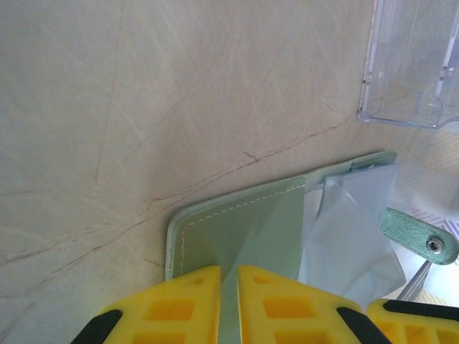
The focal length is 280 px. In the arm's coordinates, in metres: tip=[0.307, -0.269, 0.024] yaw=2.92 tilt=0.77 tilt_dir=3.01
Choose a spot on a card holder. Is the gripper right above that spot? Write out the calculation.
Card holder: at (244, 229)
Spot straight below the gripper: (224, 276)
Error right in the image ~ 0.009 m
Error up in the image ~ 0.014 m
Image right, in the arm's axes = (cos(yaw), sin(yaw)) = (cos(2.92), sin(2.92)) = (-0.976, 0.220)
Image up, in the arm's axes = (-sin(yaw), cos(yaw)) = (-0.220, -0.976)
Move = error right * image right + error up * image up = 0.009 * (-0.976, 0.220) + 0.014 * (-0.220, -0.976) = (-0.012, -0.012) m
Target = tip + move = (0.307, -0.269) + (-0.012, -0.012) = (0.295, -0.281) m
Length of the move = sqrt((-0.012)**2 + (-0.012)**2) = 0.017 m
Lined up (within 0.02 m)? 0.017 < 0.02, so yes
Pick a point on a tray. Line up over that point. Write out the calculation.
Tray: at (401, 72)
Spot straight below the gripper: (224, 276)
Error right in the image ~ 0.110 m
Error up in the image ~ 0.061 m
Image right, in the arm's axes = (cos(yaw), sin(yaw)) = (cos(2.92), sin(2.92)) = (-0.976, 0.220)
Image up, in the arm's axes = (-sin(yaw), cos(yaw)) = (-0.220, -0.976)
Move = error right * image right + error up * image up = 0.110 * (-0.976, 0.220) + 0.061 * (-0.220, -0.976) = (-0.121, -0.035) m
Target = tip + move = (0.307, -0.269) + (-0.121, -0.035) = (0.186, -0.304) m
Length of the move = sqrt((-0.121)**2 + (-0.035)**2) = 0.126 m
Lined up to begin with (within 0.02 m)? 0.126 >= 0.02, so no
